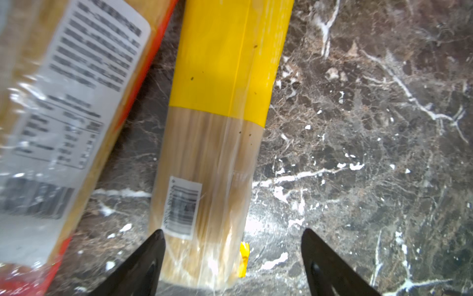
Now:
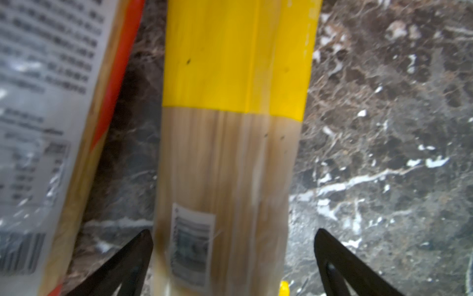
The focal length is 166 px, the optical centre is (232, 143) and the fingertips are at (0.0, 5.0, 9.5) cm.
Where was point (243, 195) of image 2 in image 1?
[221, 171]
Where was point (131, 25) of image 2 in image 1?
[154, 49]
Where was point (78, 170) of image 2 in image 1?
[104, 144]
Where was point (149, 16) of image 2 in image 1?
[163, 41]
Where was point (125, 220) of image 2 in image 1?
[127, 191]
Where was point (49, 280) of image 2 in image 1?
[65, 229]
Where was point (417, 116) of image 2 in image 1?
[344, 133]
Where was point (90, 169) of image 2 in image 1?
[110, 145]
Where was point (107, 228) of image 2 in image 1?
[111, 196]
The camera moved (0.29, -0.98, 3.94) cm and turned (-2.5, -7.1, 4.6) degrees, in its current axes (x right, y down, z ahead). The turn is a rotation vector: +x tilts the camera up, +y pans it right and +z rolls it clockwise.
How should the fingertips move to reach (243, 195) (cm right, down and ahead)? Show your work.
In image 1: (221, 171)
Lens distortion: small
Corrected for the turn = (221, 171) rotated by (2.5, 7.1, -4.6) degrees = (244, 164)
Shift in y = 164 - 195 = -31 px
Pixels from centre = 164 - 143 = 21 px
Depth = (focal length * move down - pixels from centre * move ahead) / shift = (166 * (-0.98) - 21 * 3.94) / (-31) = (-162.68 - 82.74) / (-31) = -245.42 / (-31) = 7.9 cm
Right of the camera: about 0.5 cm
Down from the camera: about 2.3 cm
From the fingertips = (right, down, depth) - fingertips = (0.5, 2.3, 7.9) - (0.0, 5.0, 9.5) = (0.5, -2.7, -1.6) cm
Between the fingers? no
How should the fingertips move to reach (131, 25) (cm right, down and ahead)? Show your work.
In image 1: (154, 49)
Lens distortion: small
Corrected for the turn = (154, 49) rotated by (2.5, 7.1, -4.6) degrees = (169, 50)
Shift in x = 169 - 131 = 38 px
Pixels from centre = 169 - 232 = -63 px
Depth = (focal length * move right - pixels from centre * move ahead) / shift = (166 * 0.29 - (-63) * 3.94) / 38 = (48.14 - (-248.22)) / 38 = 296.36 / 38 = 7.8 cm
Right of the camera: about -4.7 cm
Down from the camera: about -5.2 cm
From the fingertips = (right, down, depth) - fingertips = (-4.7, -5.2, 7.8) - (0.0, 5.0, 9.5) = (-4.7, -10.2, -1.7) cm
Between the fingers? no
